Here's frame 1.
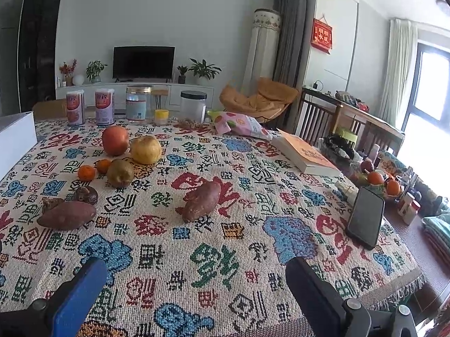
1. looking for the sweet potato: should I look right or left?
left
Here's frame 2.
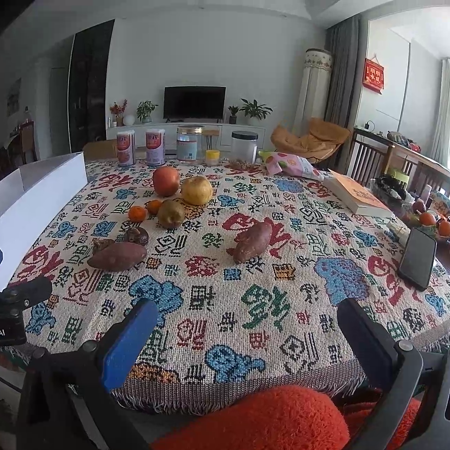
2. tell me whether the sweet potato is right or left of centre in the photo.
left
